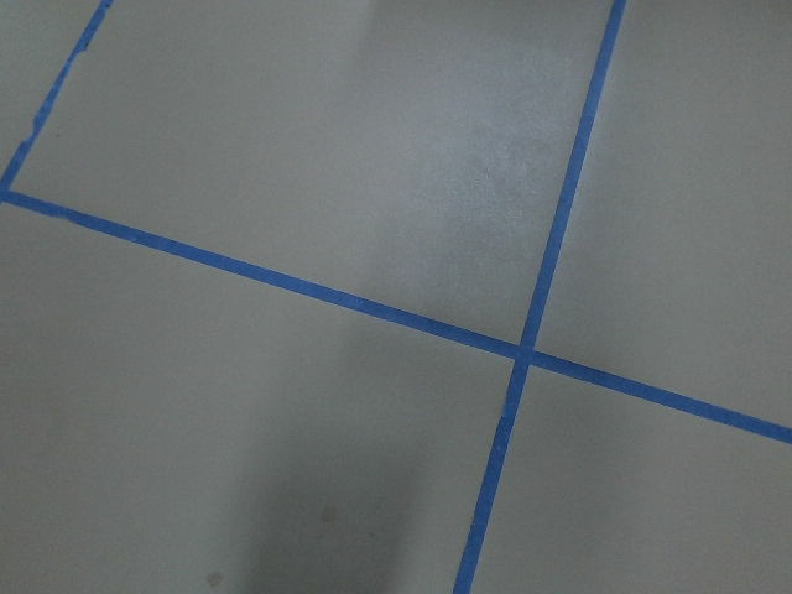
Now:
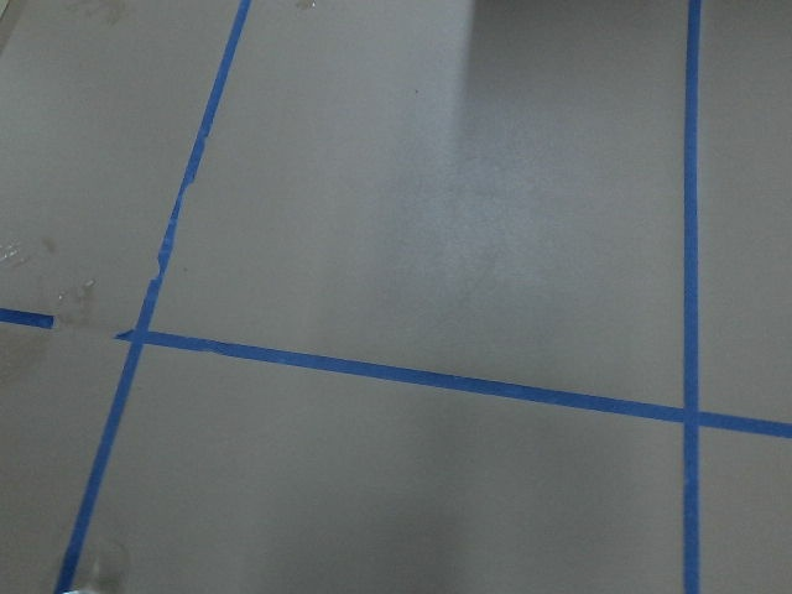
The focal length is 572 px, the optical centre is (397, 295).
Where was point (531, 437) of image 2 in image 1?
[361, 350]
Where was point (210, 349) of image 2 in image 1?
[66, 217]
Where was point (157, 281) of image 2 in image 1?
[28, 143]
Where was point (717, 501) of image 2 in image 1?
[529, 439]
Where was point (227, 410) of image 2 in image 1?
[69, 278]
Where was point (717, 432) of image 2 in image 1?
[546, 373]
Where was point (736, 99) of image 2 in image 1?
[653, 50]
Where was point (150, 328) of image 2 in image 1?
[11, 188]
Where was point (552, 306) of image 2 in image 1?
[414, 227]
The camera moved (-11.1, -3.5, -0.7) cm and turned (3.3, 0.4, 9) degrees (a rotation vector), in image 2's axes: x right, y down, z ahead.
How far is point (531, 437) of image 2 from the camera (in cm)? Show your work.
Same point in image 1: (361, 350)
Lens distortion: small
With the camera's turn undone = (361, 350) rotated by (-3.3, -0.4, -9) degrees = (368, 389)
Shift in x = 368 - 531 = -163 px
Pixels from centre = 368 - 397 = -29 px
Depth = (focal length * move right - pixels from centre * move ahead) / shift = (572 * (-11.1) - (-29) * (-0.7)) / (-163) = (-6349.2 - 20.3) / (-163) = -6369.5 / (-163) = 39.1 cm
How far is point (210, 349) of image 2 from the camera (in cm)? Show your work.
Same point in image 1: (66, 217)
Lens distortion: small
With the camera's turn undone = (66, 217) rotated by (-3.3, -0.4, -9) degrees = (56, 303)
Shift in x = 56 - 210 = -154 px
Pixels from centre = 56 - 397 = -341 px
Depth = (focal length * move right - pixels from centre * move ahead) / shift = (572 * (-11.1) - (-341) * (-0.7)) / (-154) = (-6349.2 - 238.7) / (-154) = -6587.9 / (-154) = 42.8 cm
